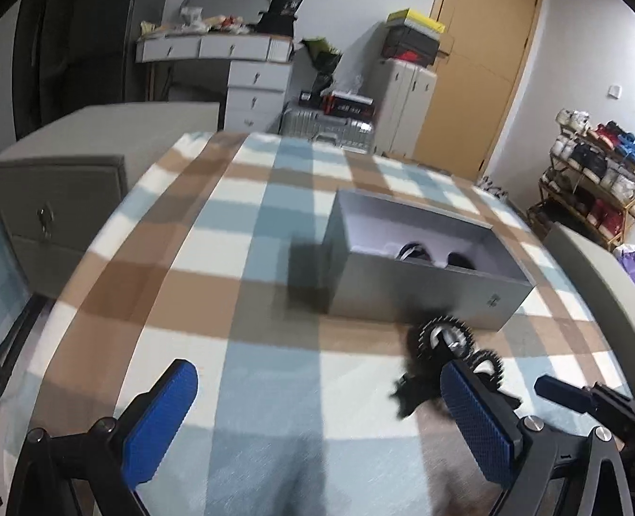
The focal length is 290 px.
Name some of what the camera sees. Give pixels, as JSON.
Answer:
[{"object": "grey cabinet", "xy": [57, 204]}, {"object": "shoe rack", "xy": [594, 180]}]

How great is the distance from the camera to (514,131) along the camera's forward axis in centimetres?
186.4

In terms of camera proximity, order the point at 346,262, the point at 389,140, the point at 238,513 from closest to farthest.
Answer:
the point at 238,513
the point at 346,262
the point at 389,140

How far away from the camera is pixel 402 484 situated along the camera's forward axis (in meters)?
0.12

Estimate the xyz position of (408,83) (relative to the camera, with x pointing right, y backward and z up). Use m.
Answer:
(0.498, -1.370, 0.983)

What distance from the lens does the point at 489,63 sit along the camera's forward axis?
1.61 metres

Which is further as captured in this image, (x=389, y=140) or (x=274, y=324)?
(x=389, y=140)

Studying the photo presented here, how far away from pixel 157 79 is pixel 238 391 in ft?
7.08

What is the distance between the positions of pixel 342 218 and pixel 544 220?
67.70 inches

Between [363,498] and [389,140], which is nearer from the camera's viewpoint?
[363,498]

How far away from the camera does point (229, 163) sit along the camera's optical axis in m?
0.41

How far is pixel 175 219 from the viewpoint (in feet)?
0.91

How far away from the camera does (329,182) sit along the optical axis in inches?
16.44

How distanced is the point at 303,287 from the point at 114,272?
163 mm

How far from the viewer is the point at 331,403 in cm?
16.3

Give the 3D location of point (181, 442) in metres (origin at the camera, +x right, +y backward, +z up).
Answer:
(-0.074, -0.122, -0.098)

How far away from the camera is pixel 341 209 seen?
222 mm

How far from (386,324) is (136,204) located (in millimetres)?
287
